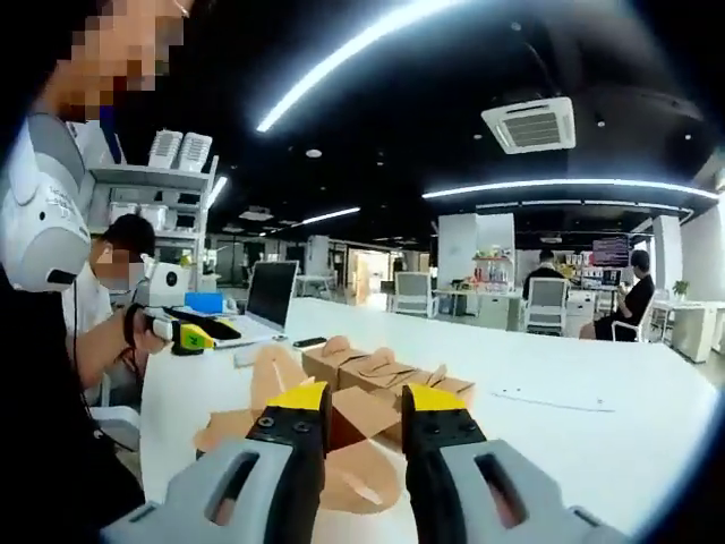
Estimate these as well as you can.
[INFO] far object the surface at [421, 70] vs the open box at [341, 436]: surface at [421, 70]
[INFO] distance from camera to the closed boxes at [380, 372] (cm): 35
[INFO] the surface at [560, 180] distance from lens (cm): 243
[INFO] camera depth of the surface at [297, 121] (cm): 229
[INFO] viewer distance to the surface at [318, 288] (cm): 523
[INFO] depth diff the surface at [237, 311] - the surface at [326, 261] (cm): -422
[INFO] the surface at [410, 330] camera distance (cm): 96
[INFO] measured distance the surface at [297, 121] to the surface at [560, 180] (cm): 366
